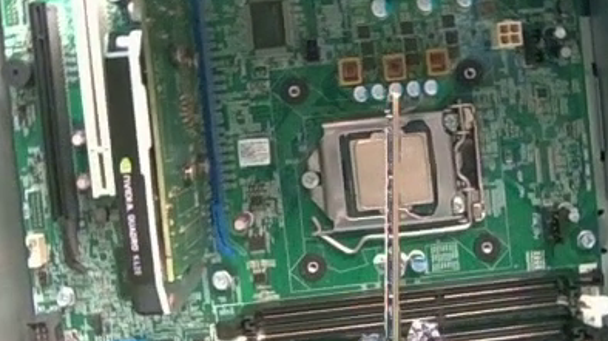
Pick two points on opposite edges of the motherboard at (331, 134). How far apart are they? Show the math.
Real size ≈ 24.3 cm
Edge pixels: (18, 162), (587, 113)
Apparent size = sqrt((587 - 18)^2 + (162 - 113)^2) = 571 px
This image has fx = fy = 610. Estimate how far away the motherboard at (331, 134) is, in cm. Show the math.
Distance = focal length * real size / apparent size = 610 * 24.3 / 571 = 26.0 cm
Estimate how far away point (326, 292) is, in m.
0.26
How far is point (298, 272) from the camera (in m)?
0.26
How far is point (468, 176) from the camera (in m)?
0.26
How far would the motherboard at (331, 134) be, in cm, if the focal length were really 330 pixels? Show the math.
Distance = focal length * real size / apparent size = 330 * 24.3 / 571 = 14.0 cm
